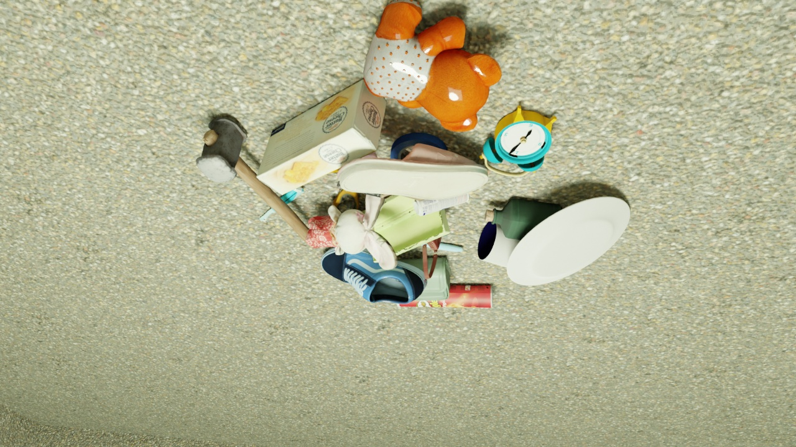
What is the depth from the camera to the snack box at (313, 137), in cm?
87.4
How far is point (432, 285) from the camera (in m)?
1.194
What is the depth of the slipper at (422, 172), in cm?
88.9
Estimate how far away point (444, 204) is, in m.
0.974
